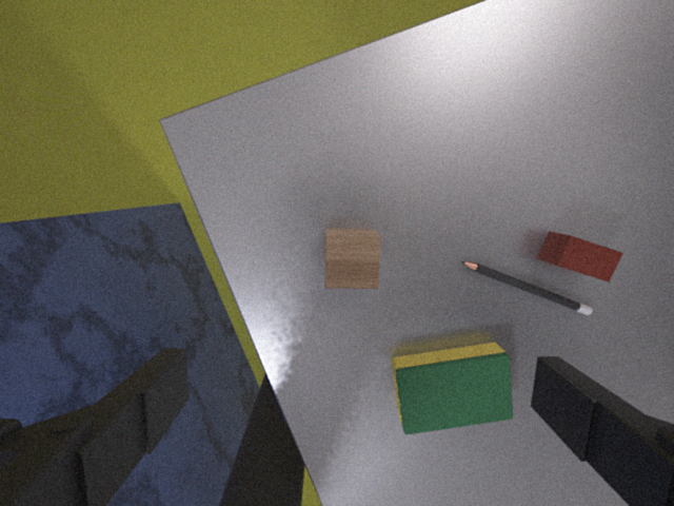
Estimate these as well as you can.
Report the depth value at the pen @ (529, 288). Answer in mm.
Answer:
292 millimetres
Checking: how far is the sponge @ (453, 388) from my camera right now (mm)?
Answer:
290 millimetres
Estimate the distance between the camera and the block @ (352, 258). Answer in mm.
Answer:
250 millimetres
